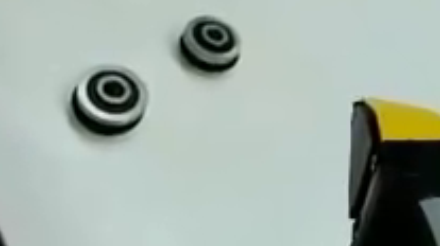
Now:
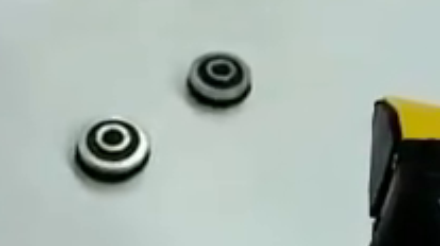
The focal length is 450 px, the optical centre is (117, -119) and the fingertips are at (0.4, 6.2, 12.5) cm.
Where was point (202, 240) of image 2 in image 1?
[193, 203]
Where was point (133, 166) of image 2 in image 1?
[130, 120]
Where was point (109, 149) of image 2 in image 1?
[109, 100]
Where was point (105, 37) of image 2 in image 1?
out of view
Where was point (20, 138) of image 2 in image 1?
[12, 80]
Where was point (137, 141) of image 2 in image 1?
[136, 94]
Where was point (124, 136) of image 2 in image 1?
[124, 89]
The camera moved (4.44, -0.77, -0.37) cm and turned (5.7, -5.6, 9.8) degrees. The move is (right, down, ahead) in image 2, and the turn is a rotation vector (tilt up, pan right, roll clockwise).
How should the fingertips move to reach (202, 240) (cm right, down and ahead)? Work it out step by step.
Match in image 1: (193, 203)
Lens distortion: too large to triangulate
Depth by eye ≈ 17.6 cm
Right of the camera ≈ 4.5 cm
Down from the camera ≈ 18.8 cm
Offset = (right, down, depth) - fingertips = (4.5, 18.8, 17.6) - (0.4, 6.2, 12.5) = (4.1, 12.6, 5.1) cm
Is that point where the fingertips would close? no
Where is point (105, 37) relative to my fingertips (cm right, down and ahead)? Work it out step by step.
Match in image 1: out of view, so can't triangulate
Depth by eye ≈ 33.3 cm
Right of the camera ≈ -0.9 cm
Down from the camera ≈ 12.0 cm
Offset = (right, down, depth) - fingertips = (-0.9, 12.0, 33.3) - (0.4, 6.2, 12.5) = (-1.3, 5.8, 20.8) cm
Is that point where the fingertips would close? no
